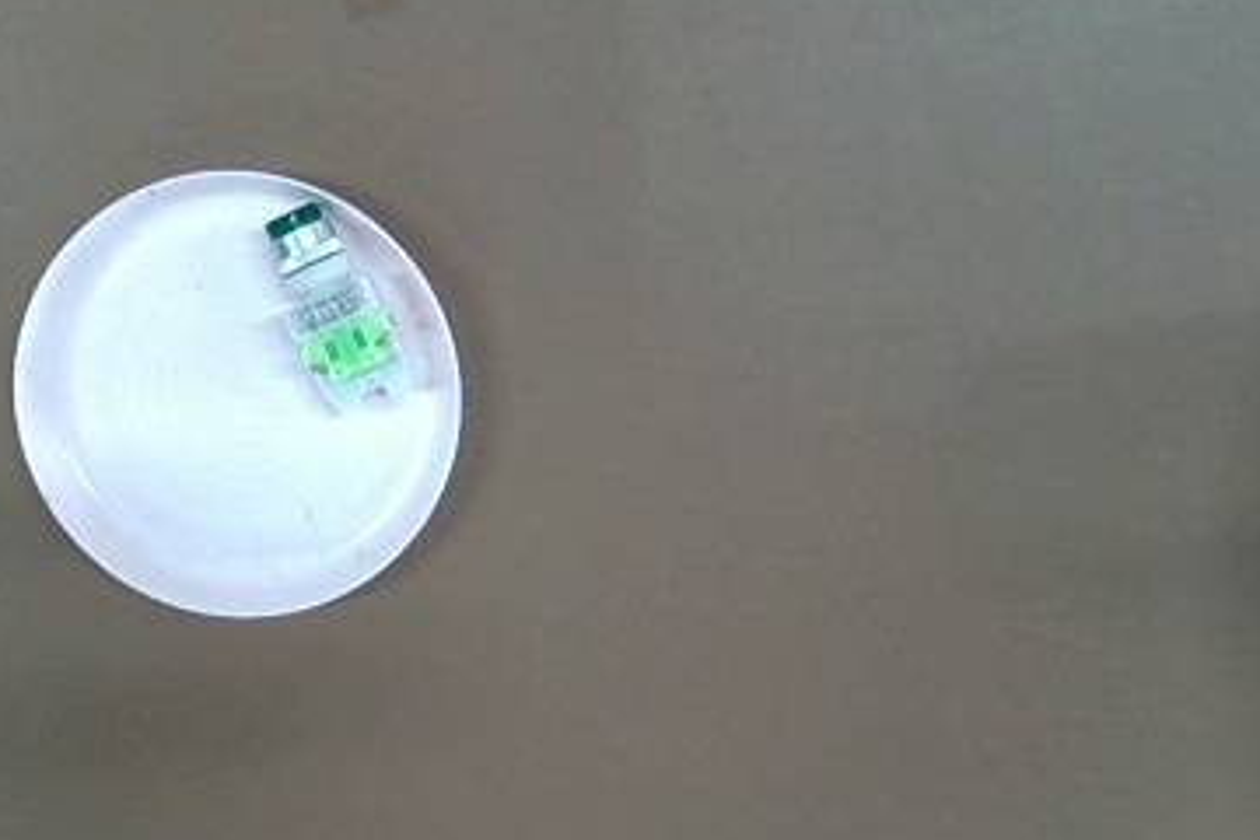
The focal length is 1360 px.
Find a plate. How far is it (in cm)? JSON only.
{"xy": [194, 460], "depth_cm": 57.7}
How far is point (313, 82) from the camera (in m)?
0.55
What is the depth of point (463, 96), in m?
0.54
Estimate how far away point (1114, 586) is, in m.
0.57
